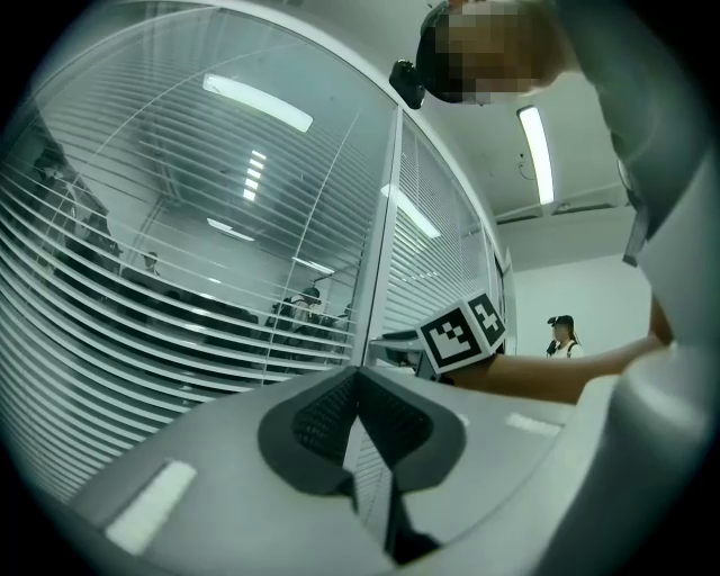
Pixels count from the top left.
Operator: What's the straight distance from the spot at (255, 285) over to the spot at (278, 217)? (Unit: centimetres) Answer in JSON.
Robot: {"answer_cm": 12.2}
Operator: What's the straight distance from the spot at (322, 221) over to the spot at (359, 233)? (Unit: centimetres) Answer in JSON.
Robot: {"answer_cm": 9.0}
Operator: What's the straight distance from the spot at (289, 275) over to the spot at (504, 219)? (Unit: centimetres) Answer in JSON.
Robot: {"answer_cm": 295.6}
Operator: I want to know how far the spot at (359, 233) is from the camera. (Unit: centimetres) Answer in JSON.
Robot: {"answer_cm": 37.0}
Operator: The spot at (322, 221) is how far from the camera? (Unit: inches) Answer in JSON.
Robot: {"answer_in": 12.5}
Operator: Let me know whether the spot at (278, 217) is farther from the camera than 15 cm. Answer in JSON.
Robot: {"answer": true}
